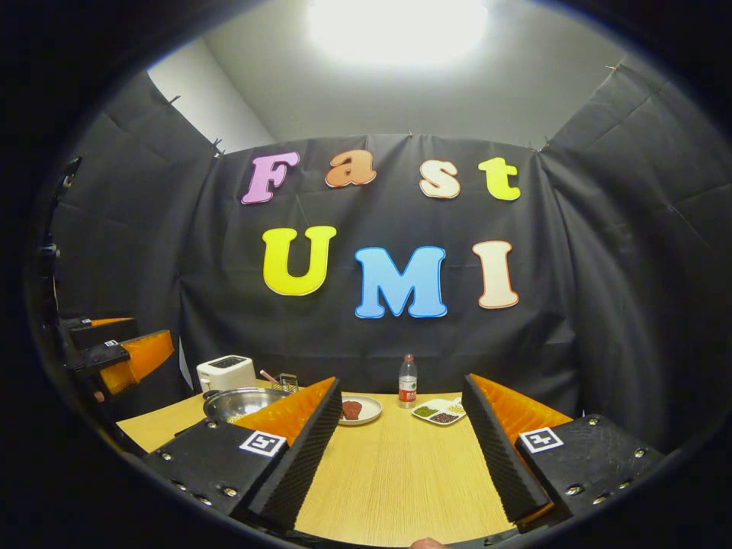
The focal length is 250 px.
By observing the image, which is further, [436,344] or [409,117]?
[409,117]

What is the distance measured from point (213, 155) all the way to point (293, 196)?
0.76 meters

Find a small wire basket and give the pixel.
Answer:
(285, 380)

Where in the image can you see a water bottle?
[407,380]

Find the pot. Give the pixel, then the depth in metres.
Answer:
[242, 401], 0.501 metres

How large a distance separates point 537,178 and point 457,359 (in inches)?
40.61

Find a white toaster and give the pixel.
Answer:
(225, 372)

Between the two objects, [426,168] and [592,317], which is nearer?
[592,317]

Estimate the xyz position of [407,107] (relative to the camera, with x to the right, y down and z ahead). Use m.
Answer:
(0.313, -1.749, 1.733)

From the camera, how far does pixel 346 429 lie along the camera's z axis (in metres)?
0.57

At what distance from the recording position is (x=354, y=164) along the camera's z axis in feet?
3.50

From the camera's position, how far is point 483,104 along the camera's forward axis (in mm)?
1496

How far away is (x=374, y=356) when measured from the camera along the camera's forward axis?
2.897 ft

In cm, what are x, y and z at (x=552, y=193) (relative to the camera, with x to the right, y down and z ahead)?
(83.9, -44.1, 82.4)

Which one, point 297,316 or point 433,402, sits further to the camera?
point 297,316

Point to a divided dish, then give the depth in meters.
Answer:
(442, 411), 0.631 meters

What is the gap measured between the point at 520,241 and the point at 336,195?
82.5 centimetres

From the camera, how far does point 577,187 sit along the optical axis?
2.221 feet

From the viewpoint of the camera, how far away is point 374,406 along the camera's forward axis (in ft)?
2.32

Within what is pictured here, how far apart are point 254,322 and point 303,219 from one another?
544 mm

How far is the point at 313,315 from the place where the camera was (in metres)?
0.95

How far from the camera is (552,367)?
2.201 feet
